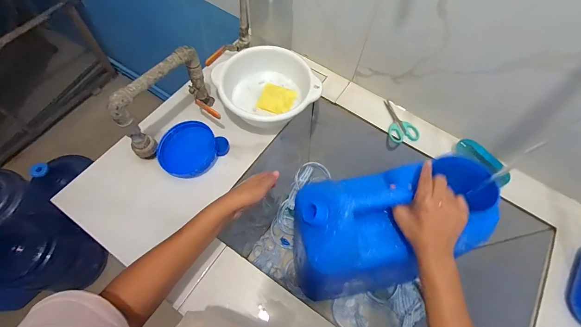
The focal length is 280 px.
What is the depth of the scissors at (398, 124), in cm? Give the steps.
Edge pixels: (383, 101), (419, 137)
Real size parallel to the image plane ≈ 11.8 cm
Size in the image = √((419 - 383)² + (137 - 101)²) = 51 px
Distance = focal length × real size / size in the image = 280 × 11.8 / 51 = 64.8 cm
